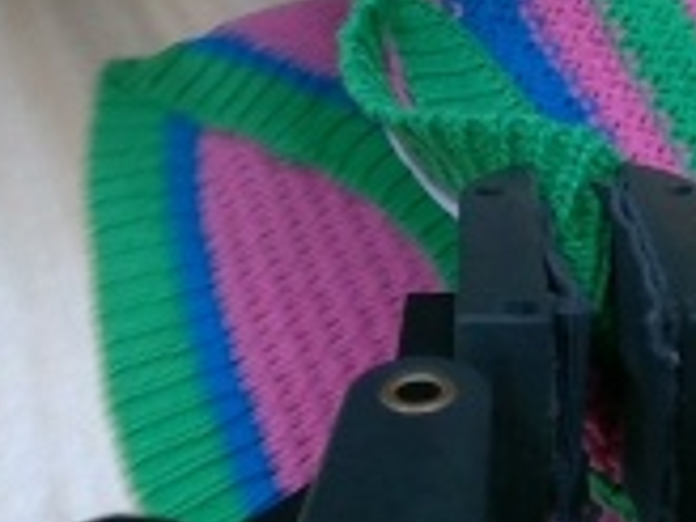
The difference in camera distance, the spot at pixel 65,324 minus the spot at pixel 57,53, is -35 millimeters.
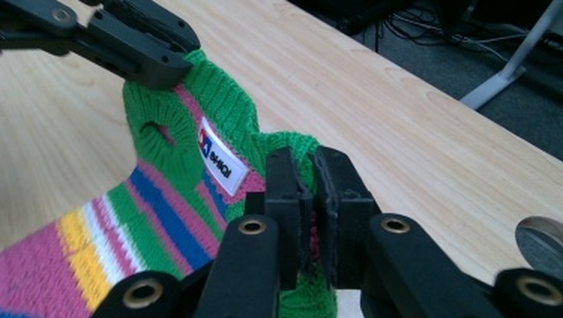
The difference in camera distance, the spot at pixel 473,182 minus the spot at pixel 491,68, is -1129 millimeters.
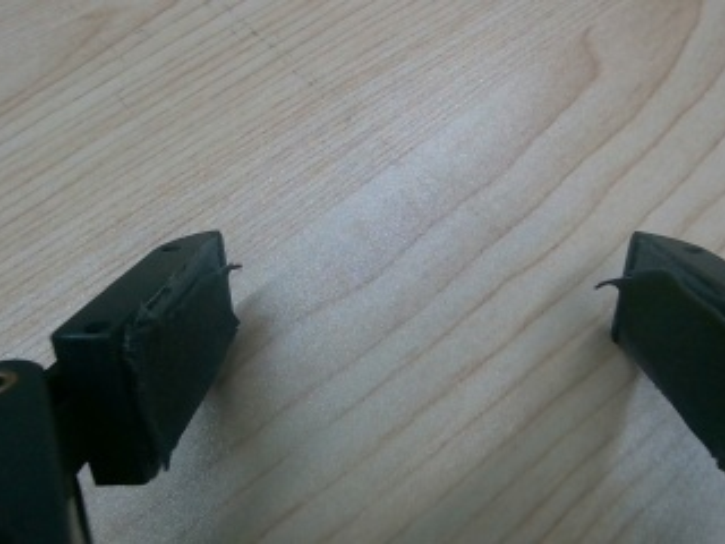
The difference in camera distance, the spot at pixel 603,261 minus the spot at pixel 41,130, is -24 millimeters.
